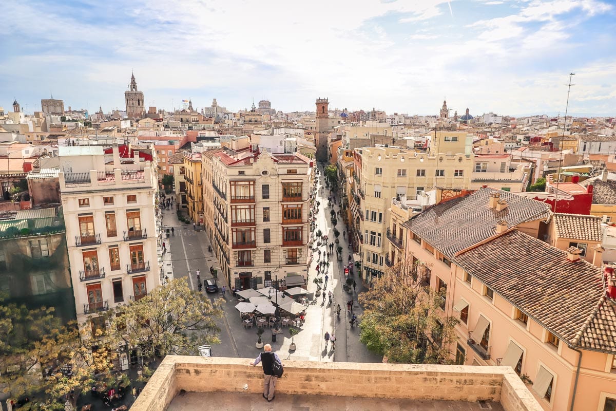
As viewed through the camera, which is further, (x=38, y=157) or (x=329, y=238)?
(x=329, y=238)

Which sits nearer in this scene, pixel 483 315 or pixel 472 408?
pixel 472 408

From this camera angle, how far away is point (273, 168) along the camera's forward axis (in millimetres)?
40250

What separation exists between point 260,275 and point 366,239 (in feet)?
39.0

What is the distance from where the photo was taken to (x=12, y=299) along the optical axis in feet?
86.8

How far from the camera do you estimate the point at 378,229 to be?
1702 inches

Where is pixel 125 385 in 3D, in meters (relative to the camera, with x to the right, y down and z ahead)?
(-10.08, 9.91, 23.05)

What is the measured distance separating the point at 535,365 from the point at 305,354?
18.1 metres

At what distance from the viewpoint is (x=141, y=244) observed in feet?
102

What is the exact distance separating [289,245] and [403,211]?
12.8 metres

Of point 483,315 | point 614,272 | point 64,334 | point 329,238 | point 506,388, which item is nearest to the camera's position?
point 506,388

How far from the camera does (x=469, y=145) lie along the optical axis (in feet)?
159

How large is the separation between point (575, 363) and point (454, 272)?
898 cm

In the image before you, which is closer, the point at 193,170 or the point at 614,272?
the point at 614,272

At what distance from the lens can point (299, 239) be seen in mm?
42406

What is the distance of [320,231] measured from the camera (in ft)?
205

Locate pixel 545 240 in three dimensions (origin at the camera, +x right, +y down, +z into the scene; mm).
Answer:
(13848, 2047, 24281)

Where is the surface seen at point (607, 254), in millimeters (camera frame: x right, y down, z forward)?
(15795, 2585, 22000)

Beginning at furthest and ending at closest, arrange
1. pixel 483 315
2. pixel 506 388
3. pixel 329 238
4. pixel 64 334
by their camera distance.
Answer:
pixel 329 238 → pixel 64 334 → pixel 483 315 → pixel 506 388

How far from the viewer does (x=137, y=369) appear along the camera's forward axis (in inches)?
1193

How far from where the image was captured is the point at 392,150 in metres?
43.4

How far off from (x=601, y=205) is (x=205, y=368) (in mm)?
37264

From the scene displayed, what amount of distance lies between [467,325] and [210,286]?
90.8ft
